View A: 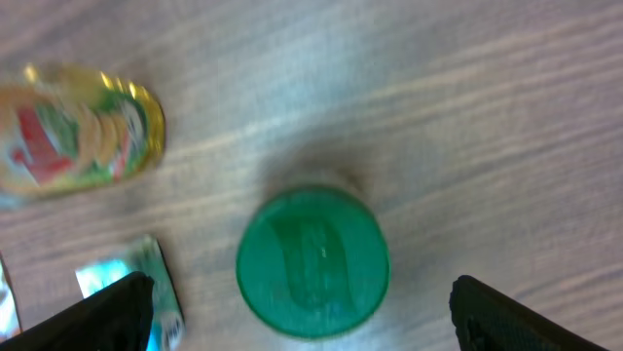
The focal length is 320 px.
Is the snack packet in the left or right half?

left

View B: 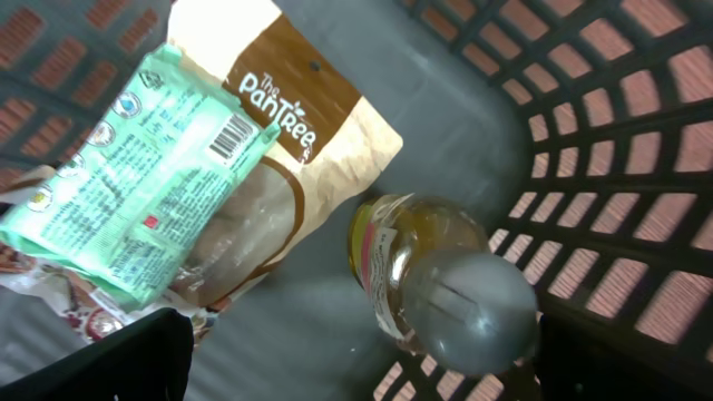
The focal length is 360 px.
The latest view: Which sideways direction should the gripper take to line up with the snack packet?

left

